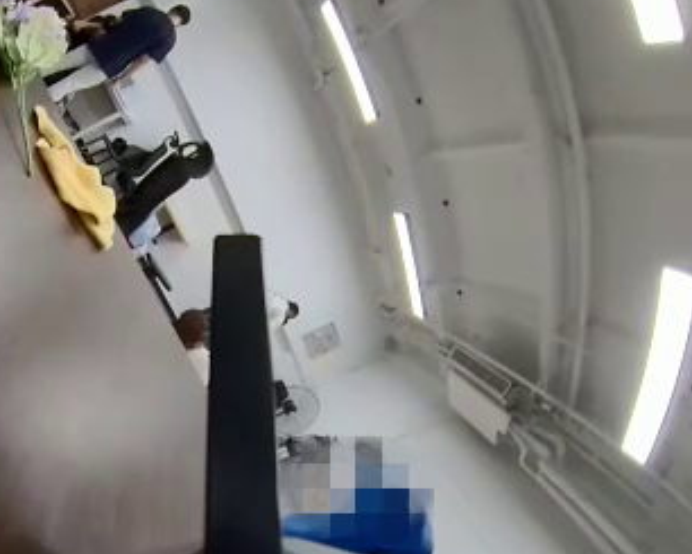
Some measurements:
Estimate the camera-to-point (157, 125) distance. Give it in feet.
12.1 ft
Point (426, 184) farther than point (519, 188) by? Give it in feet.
3.1 ft
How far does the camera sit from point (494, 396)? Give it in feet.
11.3 ft
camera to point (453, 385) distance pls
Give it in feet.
13.2 ft
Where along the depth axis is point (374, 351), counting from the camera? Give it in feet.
18.8 ft
